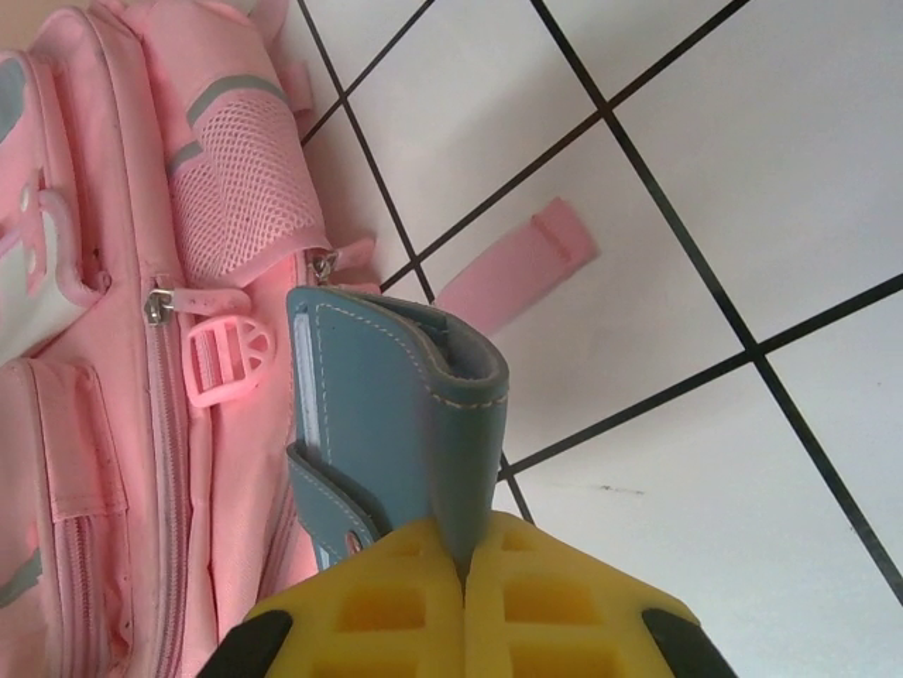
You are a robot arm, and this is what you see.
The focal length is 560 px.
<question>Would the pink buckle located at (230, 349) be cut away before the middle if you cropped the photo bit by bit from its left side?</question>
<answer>Yes.</answer>
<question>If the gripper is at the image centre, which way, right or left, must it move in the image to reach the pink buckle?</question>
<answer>Left.</answer>
